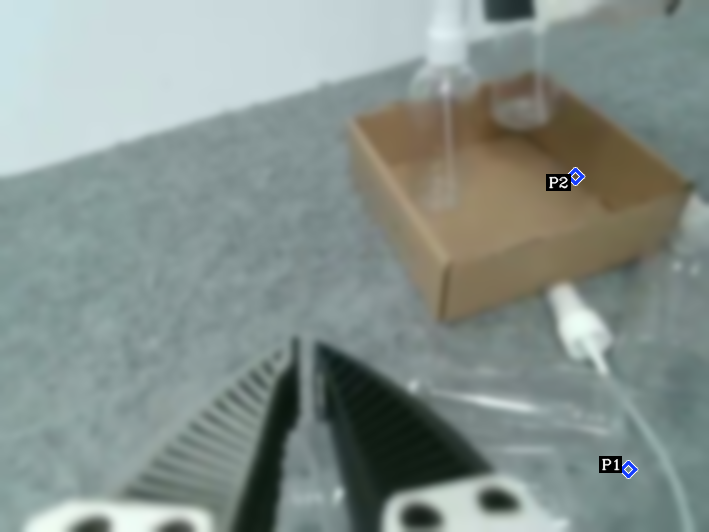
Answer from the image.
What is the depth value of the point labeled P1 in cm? 26.7 cm
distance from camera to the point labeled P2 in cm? 44.2 cm
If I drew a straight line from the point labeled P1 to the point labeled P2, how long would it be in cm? 26.2 cm
